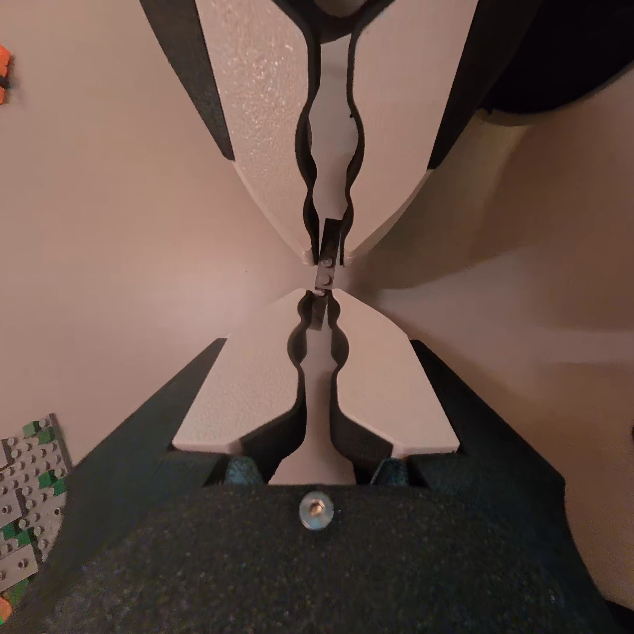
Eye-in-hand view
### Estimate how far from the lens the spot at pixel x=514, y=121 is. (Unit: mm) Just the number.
162

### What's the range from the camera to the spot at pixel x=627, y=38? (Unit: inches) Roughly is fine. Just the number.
5

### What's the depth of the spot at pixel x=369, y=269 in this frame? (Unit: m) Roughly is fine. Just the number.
0.17

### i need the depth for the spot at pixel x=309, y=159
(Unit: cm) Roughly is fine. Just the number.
10

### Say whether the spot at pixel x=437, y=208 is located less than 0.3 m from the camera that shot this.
Yes.

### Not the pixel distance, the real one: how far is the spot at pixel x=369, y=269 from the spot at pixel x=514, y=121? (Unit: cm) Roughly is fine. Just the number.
12

